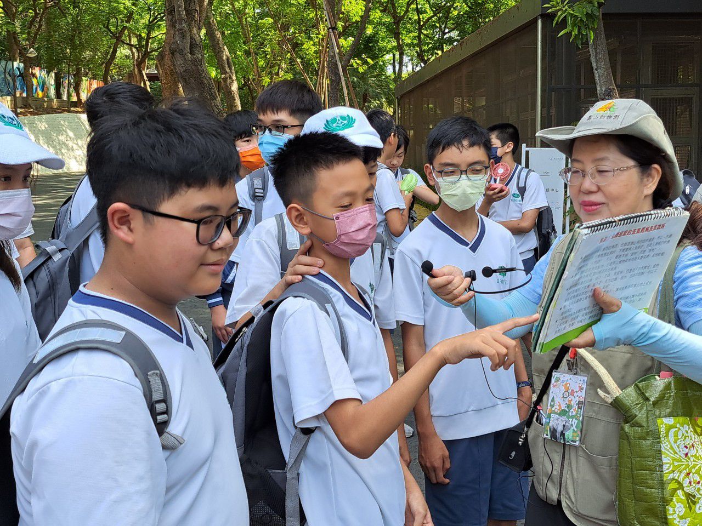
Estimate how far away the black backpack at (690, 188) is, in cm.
447.7
